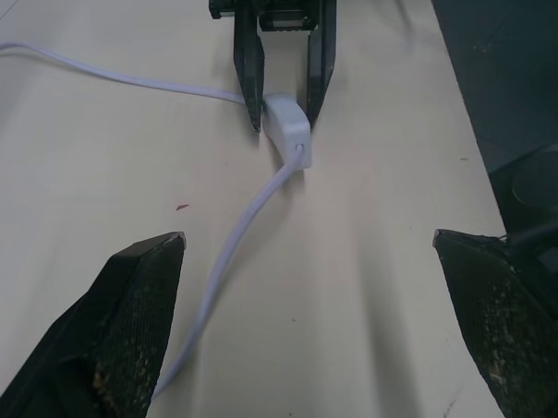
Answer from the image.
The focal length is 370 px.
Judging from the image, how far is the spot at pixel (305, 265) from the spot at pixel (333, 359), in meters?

Close to 0.044 m.

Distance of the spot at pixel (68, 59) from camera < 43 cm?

yes

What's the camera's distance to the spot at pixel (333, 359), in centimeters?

The depth is 15.2 cm.

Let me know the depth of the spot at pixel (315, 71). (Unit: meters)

Looks like 0.203 m.

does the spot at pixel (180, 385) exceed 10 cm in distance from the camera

yes

